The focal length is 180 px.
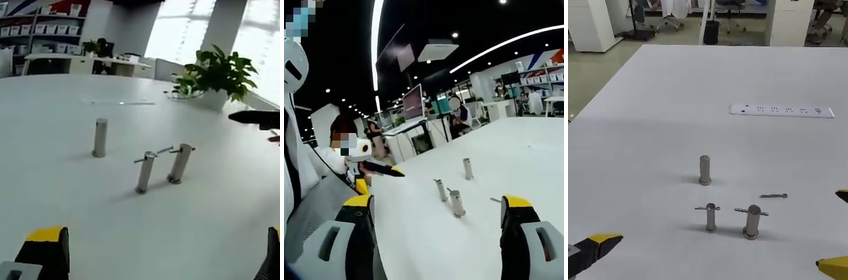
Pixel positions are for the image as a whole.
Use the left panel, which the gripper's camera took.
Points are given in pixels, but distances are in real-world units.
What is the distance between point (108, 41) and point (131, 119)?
5.59 meters

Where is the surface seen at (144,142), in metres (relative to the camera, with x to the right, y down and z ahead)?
(0.010, 0.006, 0.384)

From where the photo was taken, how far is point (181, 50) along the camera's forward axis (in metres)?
3.31

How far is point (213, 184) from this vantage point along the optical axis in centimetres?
29.6

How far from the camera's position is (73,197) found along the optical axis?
0.21 m

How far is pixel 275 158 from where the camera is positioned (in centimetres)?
49.2

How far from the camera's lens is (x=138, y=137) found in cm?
40.3

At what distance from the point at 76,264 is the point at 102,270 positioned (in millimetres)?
28

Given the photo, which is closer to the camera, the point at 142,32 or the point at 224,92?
the point at 224,92

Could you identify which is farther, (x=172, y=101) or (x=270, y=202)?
(x=172, y=101)

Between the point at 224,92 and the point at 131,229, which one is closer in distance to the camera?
the point at 131,229

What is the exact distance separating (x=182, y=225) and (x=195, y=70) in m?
0.87

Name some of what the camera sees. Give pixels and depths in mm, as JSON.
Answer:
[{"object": "pins", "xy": [145, 171], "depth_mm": 231}]

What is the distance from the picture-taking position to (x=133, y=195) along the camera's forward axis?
0.24m

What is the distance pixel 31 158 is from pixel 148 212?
21.1cm

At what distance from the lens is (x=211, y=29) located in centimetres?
252.2

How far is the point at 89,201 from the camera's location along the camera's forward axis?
0.21 meters

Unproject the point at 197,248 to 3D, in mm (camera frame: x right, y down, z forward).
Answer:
(65, 130, 172)
